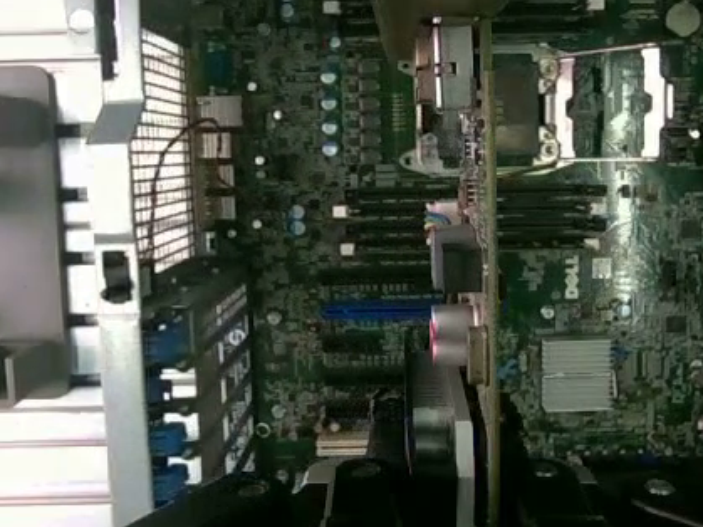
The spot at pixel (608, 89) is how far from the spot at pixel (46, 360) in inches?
14.8
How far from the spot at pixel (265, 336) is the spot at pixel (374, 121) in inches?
5.7
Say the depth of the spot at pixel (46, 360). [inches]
16.9
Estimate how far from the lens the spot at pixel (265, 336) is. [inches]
16.2
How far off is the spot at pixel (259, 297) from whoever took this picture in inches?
16.0
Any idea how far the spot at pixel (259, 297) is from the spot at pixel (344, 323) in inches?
2.1
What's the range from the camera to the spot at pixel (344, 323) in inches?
15.9
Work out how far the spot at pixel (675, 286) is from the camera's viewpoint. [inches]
14.9
